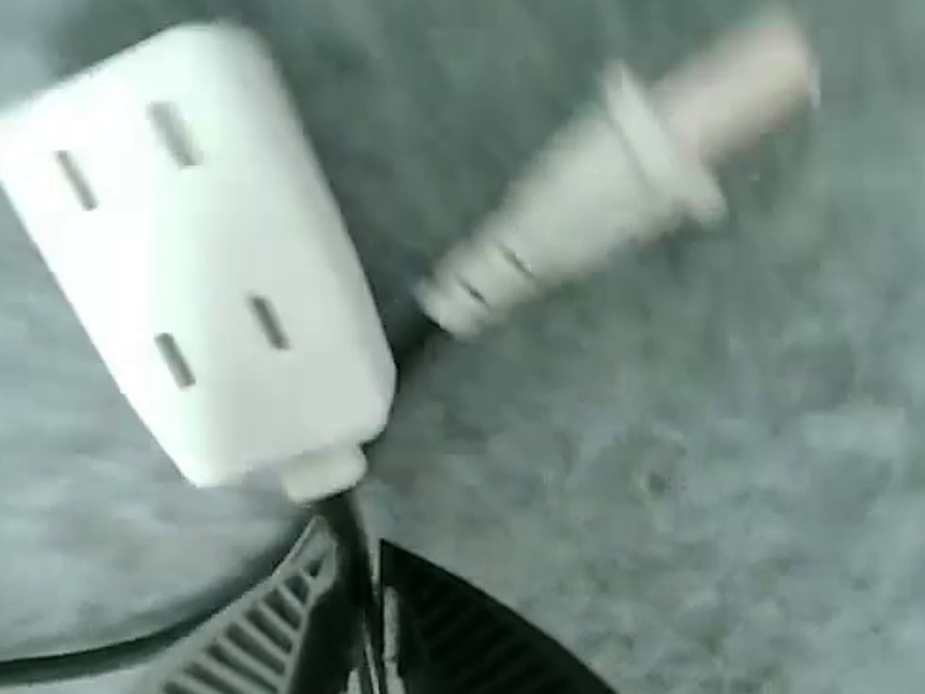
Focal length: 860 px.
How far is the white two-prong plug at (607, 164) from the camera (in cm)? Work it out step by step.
Real size ≈ 1.7 cm
Edge pixels: (565, 127), (677, 225)
Apparent size = √((677 − 565)² + (225 − 127)²) = 149 px
Distance = focal length × real size / apparent size = 860 × 1.7 / 149 = 9.8 cm
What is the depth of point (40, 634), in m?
0.130
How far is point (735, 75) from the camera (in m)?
0.089
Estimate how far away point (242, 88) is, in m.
0.086
